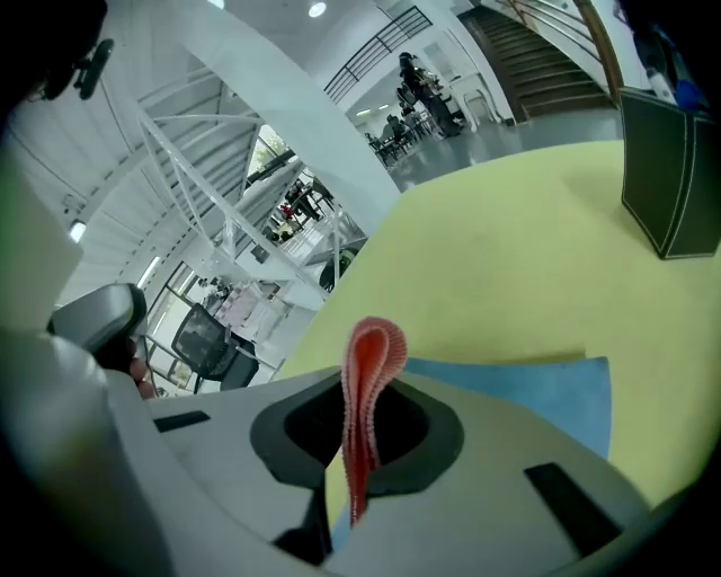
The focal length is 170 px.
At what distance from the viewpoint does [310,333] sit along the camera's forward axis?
268 mm

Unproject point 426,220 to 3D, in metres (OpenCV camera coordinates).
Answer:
(0.108, -0.105, 0.266)

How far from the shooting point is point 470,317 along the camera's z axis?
13.0 centimetres

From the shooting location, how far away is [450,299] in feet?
0.504

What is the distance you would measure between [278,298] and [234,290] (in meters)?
0.782

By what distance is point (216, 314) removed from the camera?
166.2 centimetres

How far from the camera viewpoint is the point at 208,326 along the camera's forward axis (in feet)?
3.524

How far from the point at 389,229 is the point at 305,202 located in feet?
11.860

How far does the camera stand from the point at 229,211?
58.5 centimetres

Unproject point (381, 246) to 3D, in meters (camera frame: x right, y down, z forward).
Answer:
(0.035, -0.068, 0.305)

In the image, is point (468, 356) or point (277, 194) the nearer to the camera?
point (468, 356)

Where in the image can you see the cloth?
(368, 347)

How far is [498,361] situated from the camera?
9.5 cm

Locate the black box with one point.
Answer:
(671, 169)

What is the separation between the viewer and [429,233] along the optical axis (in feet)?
0.780

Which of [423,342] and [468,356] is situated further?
[423,342]

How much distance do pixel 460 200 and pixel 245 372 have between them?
4.212ft

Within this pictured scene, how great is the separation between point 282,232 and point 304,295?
423.9cm

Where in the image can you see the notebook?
(542, 388)

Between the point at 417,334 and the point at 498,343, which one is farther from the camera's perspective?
the point at 417,334
